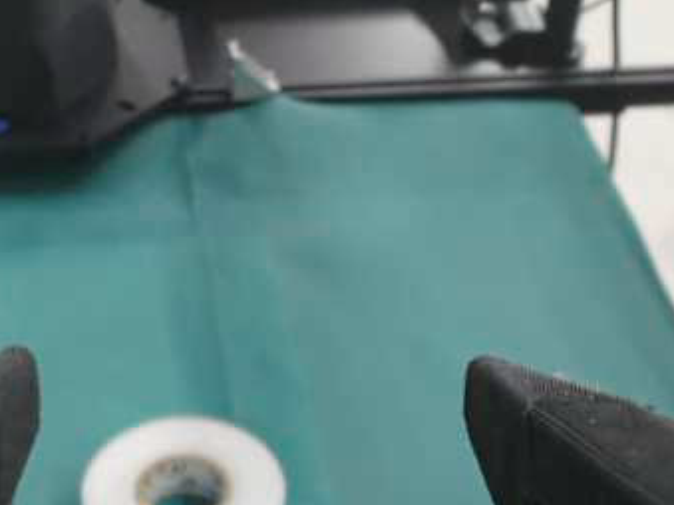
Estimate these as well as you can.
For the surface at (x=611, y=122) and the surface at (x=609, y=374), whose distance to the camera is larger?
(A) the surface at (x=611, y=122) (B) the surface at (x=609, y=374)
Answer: (A)
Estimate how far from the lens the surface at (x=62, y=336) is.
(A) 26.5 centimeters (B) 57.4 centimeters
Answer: (B)
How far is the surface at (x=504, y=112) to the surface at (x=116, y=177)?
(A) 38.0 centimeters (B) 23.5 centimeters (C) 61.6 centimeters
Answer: (B)
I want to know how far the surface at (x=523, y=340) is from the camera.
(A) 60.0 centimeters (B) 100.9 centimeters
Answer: (A)
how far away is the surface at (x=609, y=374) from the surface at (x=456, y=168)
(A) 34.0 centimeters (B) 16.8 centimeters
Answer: (B)
